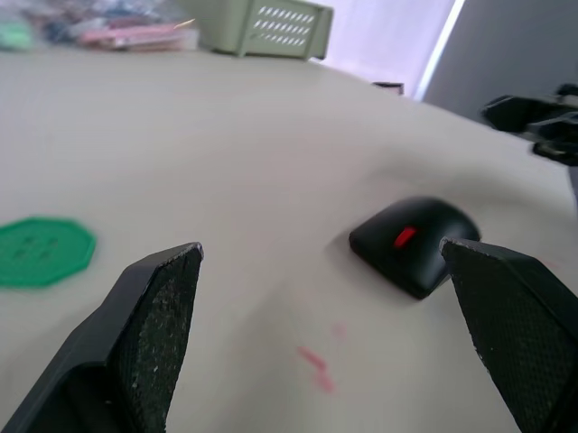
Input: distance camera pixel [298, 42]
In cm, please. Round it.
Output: I'd estimate 79 centimetres.
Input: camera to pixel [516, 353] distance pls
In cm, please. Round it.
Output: I'd say 7 centimetres.
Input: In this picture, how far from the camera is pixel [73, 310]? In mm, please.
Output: Looks like 140 millimetres.
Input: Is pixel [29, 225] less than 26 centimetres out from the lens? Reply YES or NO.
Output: YES
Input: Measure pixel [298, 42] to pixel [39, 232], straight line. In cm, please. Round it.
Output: Around 75 centimetres.
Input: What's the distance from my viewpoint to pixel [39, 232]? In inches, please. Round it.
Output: Around 7 inches.
